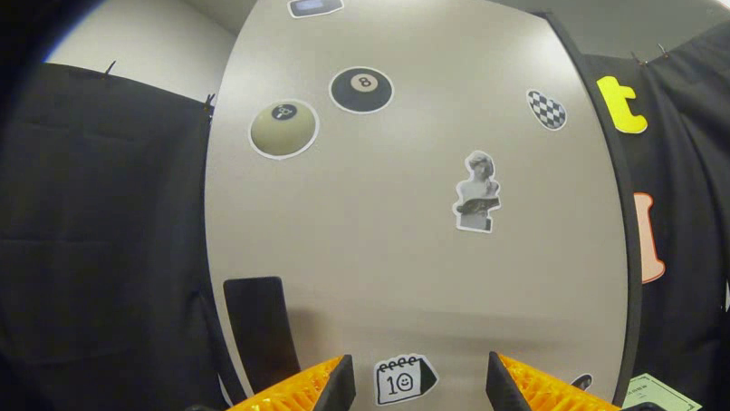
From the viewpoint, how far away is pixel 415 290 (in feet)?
0.556

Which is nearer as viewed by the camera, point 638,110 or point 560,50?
point 560,50

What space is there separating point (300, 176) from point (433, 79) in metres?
0.137

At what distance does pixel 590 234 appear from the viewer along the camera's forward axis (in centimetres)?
19.7

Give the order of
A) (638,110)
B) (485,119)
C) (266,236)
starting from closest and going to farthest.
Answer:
(266,236), (485,119), (638,110)

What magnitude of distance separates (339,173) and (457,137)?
0.092 metres

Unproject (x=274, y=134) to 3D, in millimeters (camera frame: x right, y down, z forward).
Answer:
(-60, -53, 178)

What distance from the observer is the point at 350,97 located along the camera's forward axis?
0.194 meters

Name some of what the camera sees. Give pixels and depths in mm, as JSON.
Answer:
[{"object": "cabinet door", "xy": [417, 250], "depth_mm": 176}]

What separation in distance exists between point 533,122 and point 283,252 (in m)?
0.232

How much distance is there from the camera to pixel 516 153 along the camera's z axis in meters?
0.204

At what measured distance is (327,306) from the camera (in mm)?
160

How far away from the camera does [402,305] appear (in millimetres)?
166

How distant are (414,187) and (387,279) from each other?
0.069 metres

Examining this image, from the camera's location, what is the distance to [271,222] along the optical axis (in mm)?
166

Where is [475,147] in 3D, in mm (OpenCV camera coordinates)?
(80, -51, 200)

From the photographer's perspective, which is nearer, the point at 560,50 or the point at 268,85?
the point at 268,85

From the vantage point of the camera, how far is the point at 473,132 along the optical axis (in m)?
0.202
